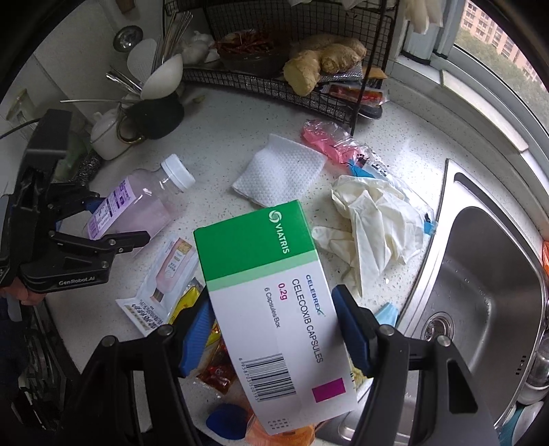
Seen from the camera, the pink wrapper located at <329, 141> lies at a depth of 0.219 meters.
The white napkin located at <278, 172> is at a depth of 0.226 meters.
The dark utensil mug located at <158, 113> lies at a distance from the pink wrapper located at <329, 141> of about 0.249 meters.
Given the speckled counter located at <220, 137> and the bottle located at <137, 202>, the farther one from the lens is the speckled counter.
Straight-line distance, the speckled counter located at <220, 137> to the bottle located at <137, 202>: 0.158 meters.
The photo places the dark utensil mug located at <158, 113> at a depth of 0.238 meters.
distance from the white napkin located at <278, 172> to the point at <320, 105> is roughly 0.108 meters
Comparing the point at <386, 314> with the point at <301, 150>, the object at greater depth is the point at <301, 150>.
